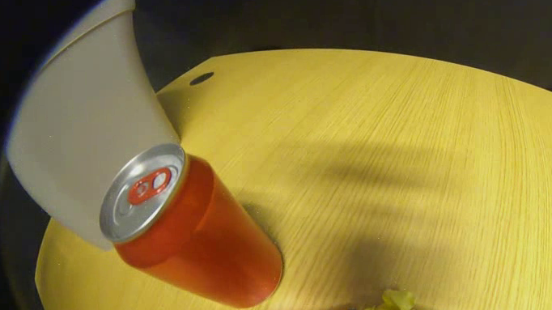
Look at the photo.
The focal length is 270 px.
Prompt: Of the surface at 477,175 and the red aluminium can at 193,235, which sits deeper in the scene? Answer in a sentence.
Response: I think the surface at 477,175.

Prompt: Can you tell me which is farther away, the surface at 322,244 or the surface at 417,159? Answer in a sentence.
Response: The surface at 417,159 is further.

Prompt: depth from camera for the surface at 527,135
Answer in a sentence.
Response: It's roughly 7.5 inches from the lens.

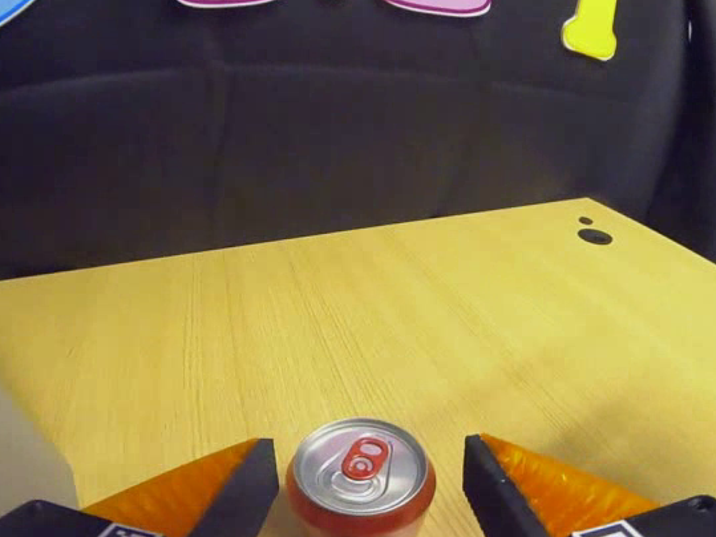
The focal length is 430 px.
Prompt: Of the upright red pop can at 361,493 and the surface at 160,439, which sits deeper in the scene? Answer in a sentence.
Response: I think the surface at 160,439.

Prompt: Can you tell me which is farther away, the surface at 648,184 or the surface at 425,306? Answer in a sentence.
Response: The surface at 648,184 is further.

Prompt: depth from camera for the surface at 85,326
Answer in a sentence.
Response: It's roughly 15.6 inches from the lens.

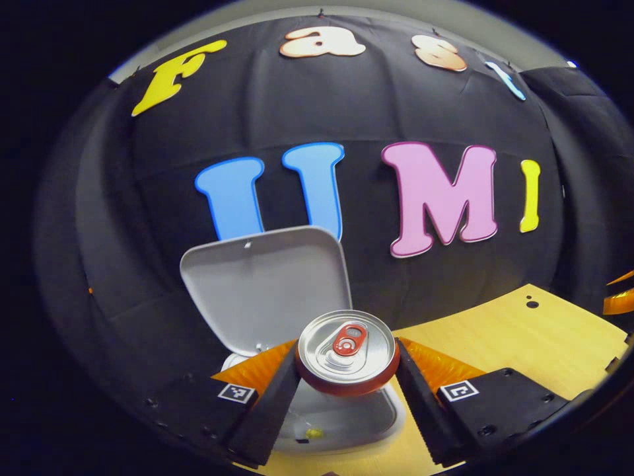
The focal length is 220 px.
Prompt: Of the surface at 440,361 and the surface at 430,133, which sits deeper in the scene? Answer in a sentence.
Response: I think the surface at 430,133.

Prompt: Can you tell me which is farther away, the surface at 241,155 or the can at 348,352? Answer in a sentence.
Response: The surface at 241,155 is further.

Prompt: depth from camera for the surface at 413,310
Answer in a sentence.
Response: It's roughly 22.3 inches from the lens.

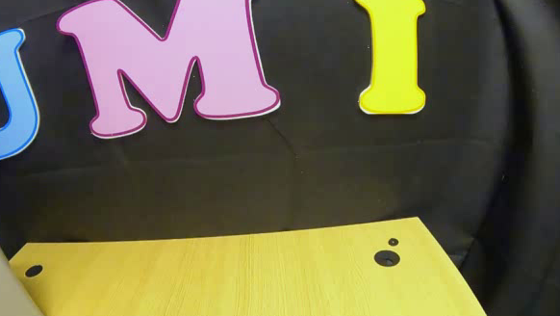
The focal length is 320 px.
Prompt: Of the surface at 15,57 and the surface at 119,246, which sits deeper in the scene? Answer in a sentence.
Response: I think the surface at 119,246.

Prompt: Can you tell me which is farther away, the surface at 294,309 or the surface at 294,205? Answer in a sentence.
Response: The surface at 294,205 is further.

Prompt: depth from camera for the surface at 349,267
Answer in a sentence.
Response: It's roughly 22.6 inches from the lens.

